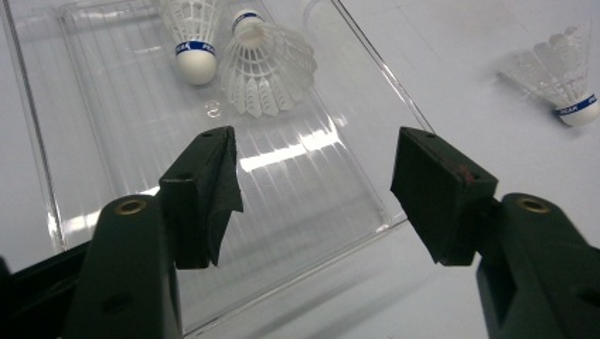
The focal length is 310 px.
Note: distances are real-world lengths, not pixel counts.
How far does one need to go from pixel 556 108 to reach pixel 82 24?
15.28 inches

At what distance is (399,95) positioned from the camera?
0.25 meters

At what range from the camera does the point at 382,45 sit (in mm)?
270

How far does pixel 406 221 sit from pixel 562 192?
13.8 centimetres

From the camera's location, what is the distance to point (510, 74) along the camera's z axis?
0.27m

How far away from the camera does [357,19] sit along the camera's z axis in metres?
0.28

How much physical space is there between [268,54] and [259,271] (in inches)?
5.95

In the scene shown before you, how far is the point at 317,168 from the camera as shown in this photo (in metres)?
0.21

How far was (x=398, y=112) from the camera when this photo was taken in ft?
0.80

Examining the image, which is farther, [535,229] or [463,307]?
[463,307]

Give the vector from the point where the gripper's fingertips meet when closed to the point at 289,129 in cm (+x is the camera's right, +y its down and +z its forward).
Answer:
(-1.3, -2.4, 11.2)

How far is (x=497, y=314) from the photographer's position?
6.7 cm

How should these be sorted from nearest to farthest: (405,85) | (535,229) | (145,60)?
(535,229) < (145,60) < (405,85)

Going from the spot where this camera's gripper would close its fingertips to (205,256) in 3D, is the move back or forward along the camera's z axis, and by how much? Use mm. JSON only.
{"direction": "back", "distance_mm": 25}

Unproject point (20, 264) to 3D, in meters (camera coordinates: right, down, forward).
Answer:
(-0.147, 0.050, 0.160)

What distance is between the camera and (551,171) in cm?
24.5

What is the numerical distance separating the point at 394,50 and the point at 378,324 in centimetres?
22.0

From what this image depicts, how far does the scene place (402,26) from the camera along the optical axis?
0.28 m

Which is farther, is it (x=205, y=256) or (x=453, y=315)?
(x=453, y=315)

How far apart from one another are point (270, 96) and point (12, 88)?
16.8 centimetres

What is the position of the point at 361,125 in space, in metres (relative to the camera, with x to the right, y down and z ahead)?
(0.046, -0.034, 0.232)

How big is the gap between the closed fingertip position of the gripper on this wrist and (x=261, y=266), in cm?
9.8

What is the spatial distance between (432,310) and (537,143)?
0.17 m

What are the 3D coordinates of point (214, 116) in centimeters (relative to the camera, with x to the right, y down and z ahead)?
(-6.0, -3.7, 21.4)

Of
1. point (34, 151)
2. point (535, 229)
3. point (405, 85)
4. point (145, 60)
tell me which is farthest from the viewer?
point (405, 85)

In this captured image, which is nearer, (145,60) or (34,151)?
(34,151)

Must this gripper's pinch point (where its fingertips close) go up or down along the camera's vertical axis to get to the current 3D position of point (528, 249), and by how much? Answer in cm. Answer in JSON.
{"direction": "down", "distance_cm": 2.1}
